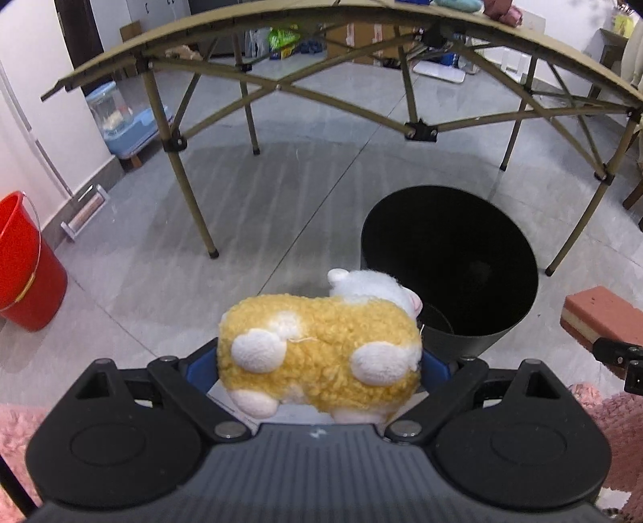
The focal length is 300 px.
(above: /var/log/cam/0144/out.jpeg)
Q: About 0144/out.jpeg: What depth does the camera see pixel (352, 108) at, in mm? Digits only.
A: 370
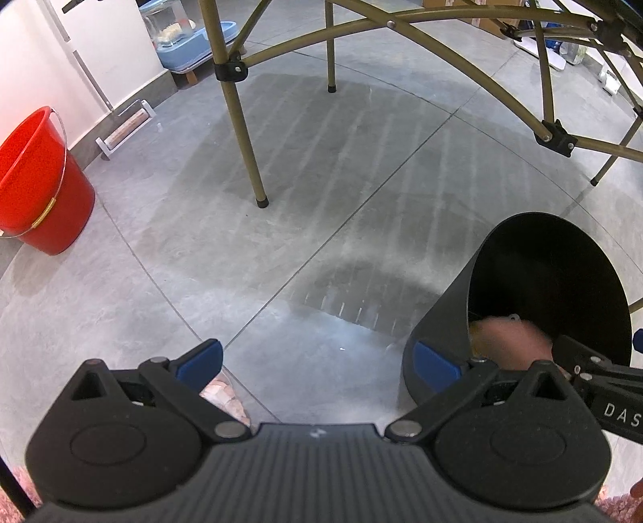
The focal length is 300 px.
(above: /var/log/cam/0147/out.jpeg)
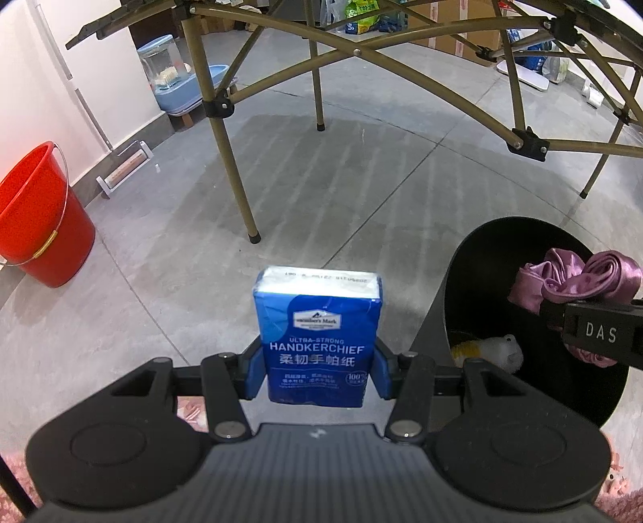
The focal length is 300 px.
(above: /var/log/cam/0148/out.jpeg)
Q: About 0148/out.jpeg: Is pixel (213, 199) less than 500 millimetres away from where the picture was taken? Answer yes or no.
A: no
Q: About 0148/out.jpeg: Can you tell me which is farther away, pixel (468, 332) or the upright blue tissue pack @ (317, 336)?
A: pixel (468, 332)
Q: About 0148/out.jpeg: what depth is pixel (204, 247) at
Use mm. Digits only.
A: 622
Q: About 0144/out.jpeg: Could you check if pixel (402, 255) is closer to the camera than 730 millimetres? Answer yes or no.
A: yes
